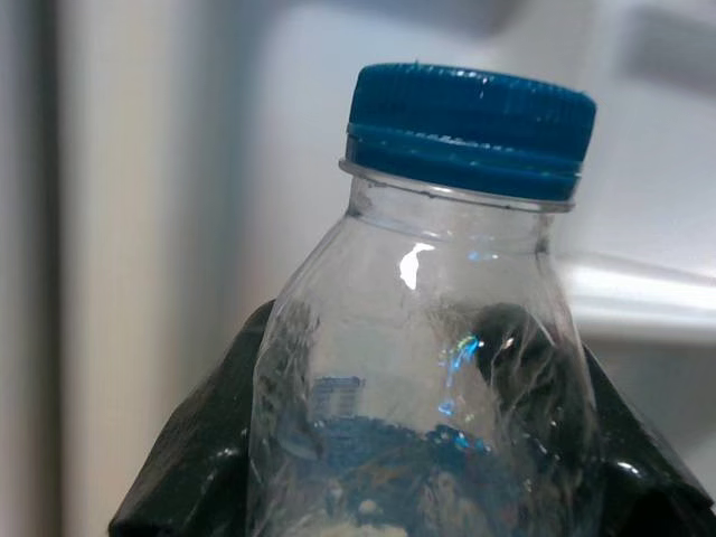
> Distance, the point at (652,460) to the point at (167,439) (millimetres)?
65 mm
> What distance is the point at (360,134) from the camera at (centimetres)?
6.5 cm
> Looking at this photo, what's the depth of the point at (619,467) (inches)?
2.4 in
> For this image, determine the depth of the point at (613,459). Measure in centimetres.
6.2 cm
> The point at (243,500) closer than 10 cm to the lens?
yes
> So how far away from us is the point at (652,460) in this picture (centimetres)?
6.1 cm
